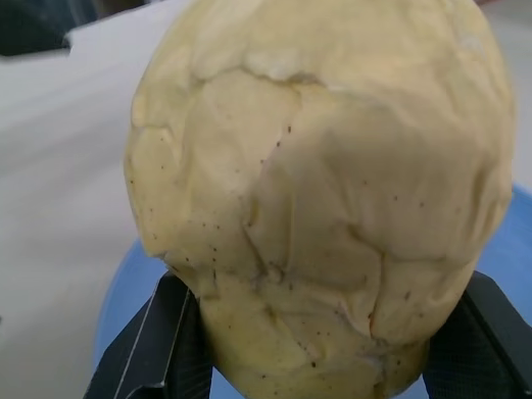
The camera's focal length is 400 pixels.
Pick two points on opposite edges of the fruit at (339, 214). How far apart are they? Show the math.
Actual size ≈ 5.9 cm
Opposite edges: (134, 214), (503, 214)
Apparent size = 503 − 134 = 369 px
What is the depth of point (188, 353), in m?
0.064
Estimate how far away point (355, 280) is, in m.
0.057
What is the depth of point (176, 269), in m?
0.067
